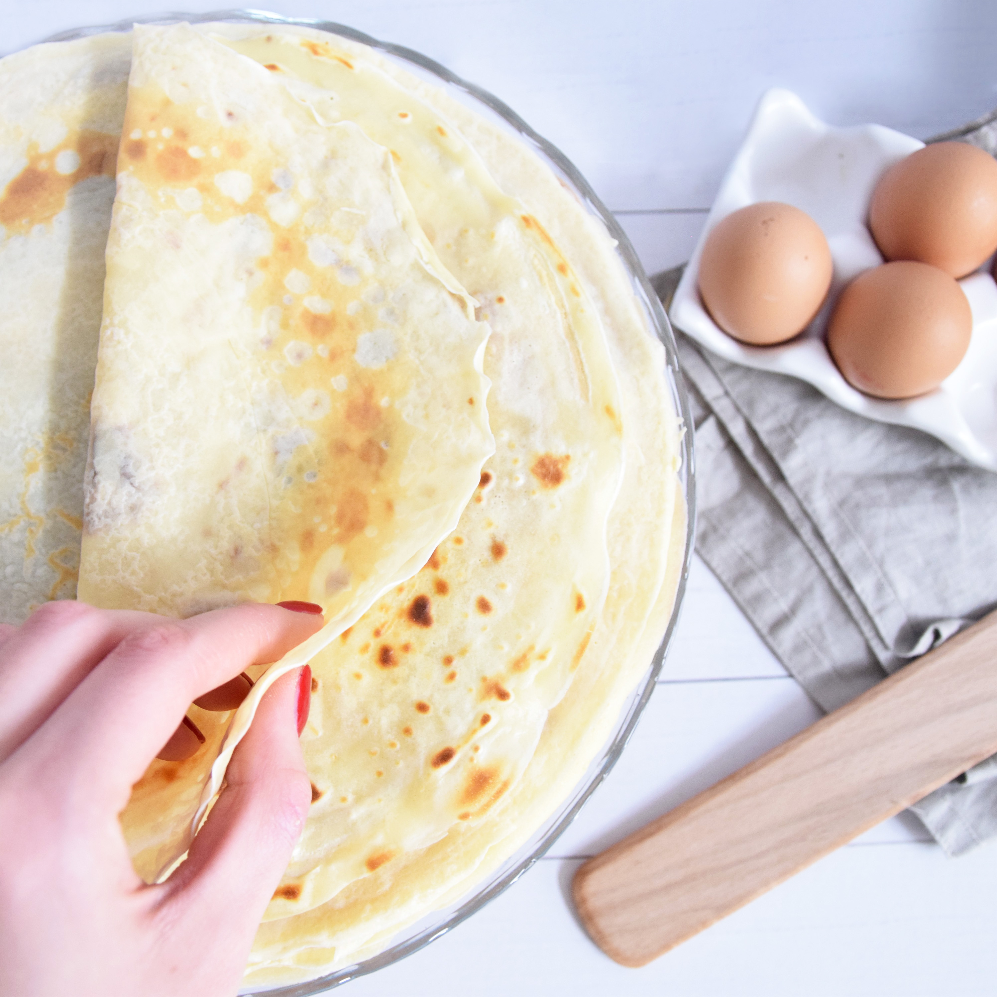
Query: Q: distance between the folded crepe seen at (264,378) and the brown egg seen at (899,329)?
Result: 19.9 centimeters
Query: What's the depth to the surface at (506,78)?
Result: 43.3 centimeters
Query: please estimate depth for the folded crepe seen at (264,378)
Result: 33.9 centimeters
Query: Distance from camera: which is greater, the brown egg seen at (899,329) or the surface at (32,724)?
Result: the brown egg seen at (899,329)
